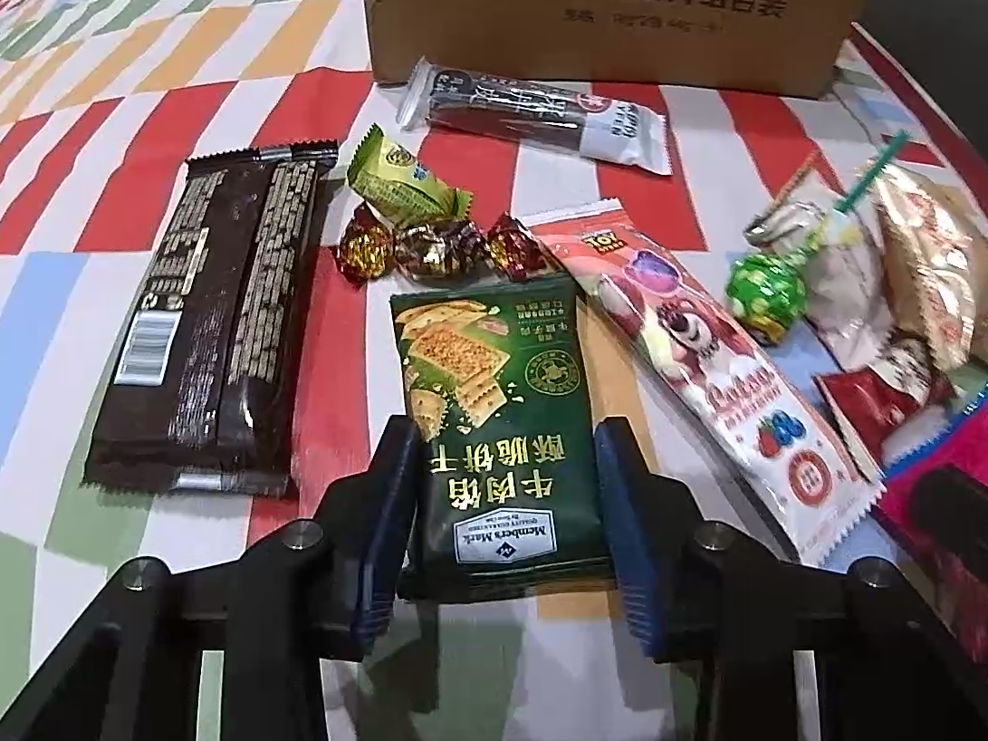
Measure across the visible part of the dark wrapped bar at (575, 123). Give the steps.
Real span ≈ 10.6 cm
Opposite edges: (407, 92), (667, 141)
Span in pixels = √((667 - 407)² + (141 - 92)²) = 265 px
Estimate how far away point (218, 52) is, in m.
0.265
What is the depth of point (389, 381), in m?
0.145
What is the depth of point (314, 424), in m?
0.136
